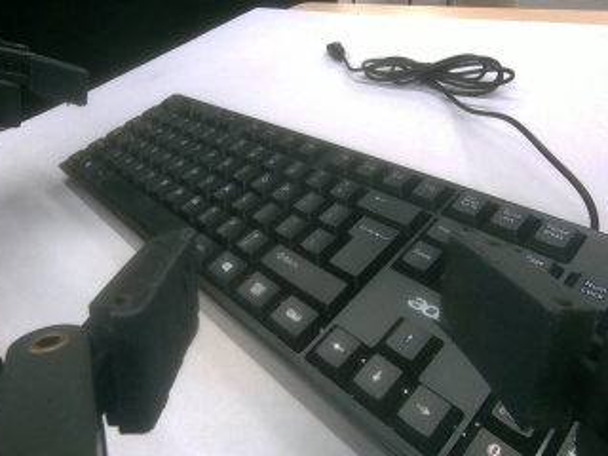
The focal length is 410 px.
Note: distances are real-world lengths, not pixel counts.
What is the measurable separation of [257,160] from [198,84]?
0.229 metres

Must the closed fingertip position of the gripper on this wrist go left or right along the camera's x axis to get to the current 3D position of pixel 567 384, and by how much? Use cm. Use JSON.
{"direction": "right", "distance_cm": 4.1}

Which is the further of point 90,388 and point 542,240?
point 542,240

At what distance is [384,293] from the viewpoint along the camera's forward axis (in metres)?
0.179

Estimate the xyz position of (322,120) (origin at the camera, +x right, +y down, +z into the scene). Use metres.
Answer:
(0.014, -0.088, 0.338)

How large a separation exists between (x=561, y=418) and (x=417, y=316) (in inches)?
3.76

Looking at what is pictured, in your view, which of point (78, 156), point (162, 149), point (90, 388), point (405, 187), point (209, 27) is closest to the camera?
point (90, 388)

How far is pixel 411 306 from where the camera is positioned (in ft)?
0.564

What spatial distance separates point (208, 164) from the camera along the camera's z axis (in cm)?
27.8

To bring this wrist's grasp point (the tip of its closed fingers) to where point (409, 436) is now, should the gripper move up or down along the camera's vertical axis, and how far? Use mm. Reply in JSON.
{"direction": "down", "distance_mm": 59}

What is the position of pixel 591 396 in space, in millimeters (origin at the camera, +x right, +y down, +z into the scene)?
(45, 27, 67)

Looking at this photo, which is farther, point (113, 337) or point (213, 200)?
point (213, 200)

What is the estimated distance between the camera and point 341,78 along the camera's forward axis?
15.37 inches

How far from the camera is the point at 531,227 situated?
187 mm

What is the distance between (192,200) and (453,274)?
188 millimetres

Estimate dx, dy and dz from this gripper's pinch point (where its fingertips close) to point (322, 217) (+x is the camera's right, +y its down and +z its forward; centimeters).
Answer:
(0.6, -1.4, 10.2)

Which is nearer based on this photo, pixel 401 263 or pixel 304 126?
pixel 401 263

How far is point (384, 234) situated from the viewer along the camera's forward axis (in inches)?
7.81

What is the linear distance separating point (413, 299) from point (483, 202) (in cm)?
6.3

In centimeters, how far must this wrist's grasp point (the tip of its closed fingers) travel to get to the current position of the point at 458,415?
7.5

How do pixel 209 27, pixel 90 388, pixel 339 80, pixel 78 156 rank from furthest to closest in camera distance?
pixel 209 27
pixel 339 80
pixel 78 156
pixel 90 388

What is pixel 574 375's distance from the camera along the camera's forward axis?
2.78 inches

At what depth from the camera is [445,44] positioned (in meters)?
0.404

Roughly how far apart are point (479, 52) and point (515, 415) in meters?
0.377

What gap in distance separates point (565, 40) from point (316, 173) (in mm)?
278

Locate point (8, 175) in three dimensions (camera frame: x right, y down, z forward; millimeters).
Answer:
(-277, -49, 370)

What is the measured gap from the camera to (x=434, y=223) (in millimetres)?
202
